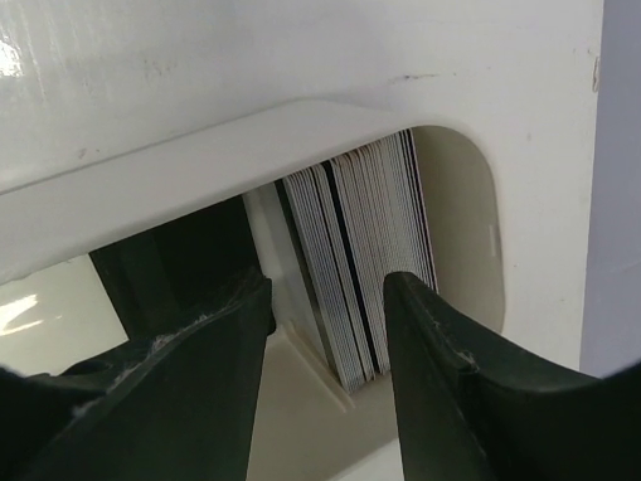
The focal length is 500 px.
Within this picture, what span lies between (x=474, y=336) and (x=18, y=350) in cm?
17.9

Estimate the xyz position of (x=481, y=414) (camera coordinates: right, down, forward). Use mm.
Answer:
(18, 19, 55)

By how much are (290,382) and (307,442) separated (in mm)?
27

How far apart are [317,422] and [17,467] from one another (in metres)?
0.14

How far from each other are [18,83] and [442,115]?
6.45 inches

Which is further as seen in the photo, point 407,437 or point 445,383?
point 407,437

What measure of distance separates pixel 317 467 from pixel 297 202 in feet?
0.28

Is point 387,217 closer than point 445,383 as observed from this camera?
No

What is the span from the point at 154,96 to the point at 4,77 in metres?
0.04

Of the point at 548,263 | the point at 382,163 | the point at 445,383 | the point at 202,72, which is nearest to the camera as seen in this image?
the point at 445,383

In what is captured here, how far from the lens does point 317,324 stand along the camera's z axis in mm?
170

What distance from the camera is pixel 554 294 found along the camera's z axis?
30.0 centimetres

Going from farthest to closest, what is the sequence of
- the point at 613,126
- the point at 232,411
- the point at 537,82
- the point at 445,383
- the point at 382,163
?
the point at 613,126 > the point at 537,82 > the point at 382,163 > the point at 232,411 > the point at 445,383

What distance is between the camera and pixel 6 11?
5.60 inches

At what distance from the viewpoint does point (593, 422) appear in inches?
1.49

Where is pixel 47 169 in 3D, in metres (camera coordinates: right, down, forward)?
(-0.088, -0.023, 0.159)

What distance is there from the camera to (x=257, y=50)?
17.5cm

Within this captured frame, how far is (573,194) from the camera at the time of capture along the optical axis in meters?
0.28

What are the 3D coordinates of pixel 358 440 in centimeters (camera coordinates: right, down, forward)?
(1.3, 6.5, 16.3)

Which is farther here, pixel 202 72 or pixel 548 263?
pixel 548 263

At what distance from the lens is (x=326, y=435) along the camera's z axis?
167 millimetres

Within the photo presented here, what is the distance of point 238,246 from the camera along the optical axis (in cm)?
19.8

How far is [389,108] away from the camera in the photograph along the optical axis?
0.21 metres
